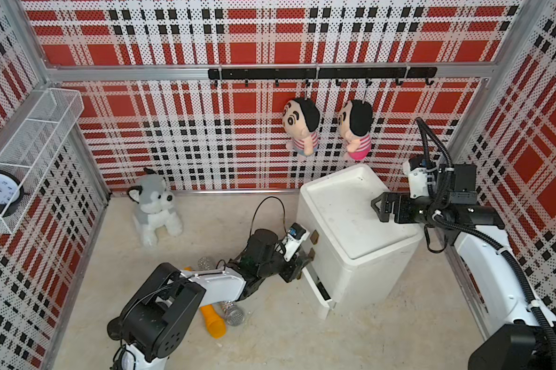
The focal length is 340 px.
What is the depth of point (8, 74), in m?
0.803
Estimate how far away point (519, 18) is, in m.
0.822
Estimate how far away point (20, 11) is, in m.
0.794
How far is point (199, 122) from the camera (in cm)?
106.7
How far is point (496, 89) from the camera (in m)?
0.935
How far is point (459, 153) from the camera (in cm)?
109.9
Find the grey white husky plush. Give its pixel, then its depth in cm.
(152, 215), 102.7 cm
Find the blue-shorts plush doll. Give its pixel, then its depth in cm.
(301, 117), 93.0 cm
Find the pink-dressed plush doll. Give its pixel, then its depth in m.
(355, 119), 0.937 m
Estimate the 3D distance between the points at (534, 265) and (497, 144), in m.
0.343
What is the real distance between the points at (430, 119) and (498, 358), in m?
0.819
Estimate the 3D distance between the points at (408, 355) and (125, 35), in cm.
107.1
